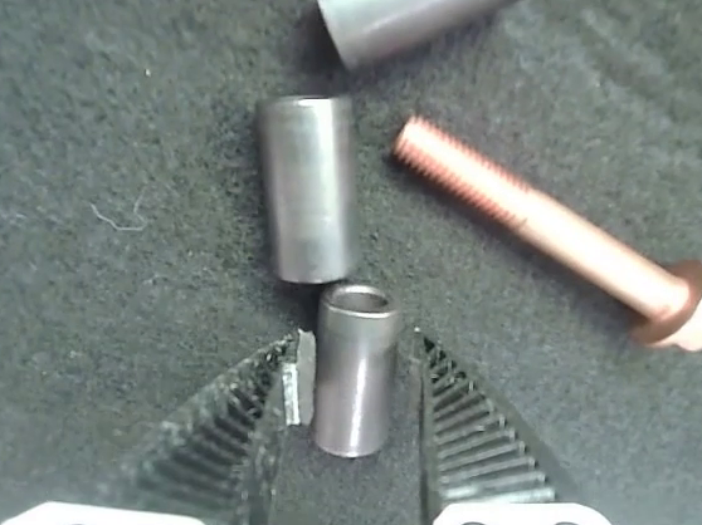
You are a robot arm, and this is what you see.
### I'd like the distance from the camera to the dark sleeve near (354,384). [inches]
4.6

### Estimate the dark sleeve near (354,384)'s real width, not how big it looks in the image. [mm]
16

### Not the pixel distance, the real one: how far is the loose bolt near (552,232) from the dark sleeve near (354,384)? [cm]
5.2

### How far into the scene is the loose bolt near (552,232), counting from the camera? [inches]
4.7

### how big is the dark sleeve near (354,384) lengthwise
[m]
0.038

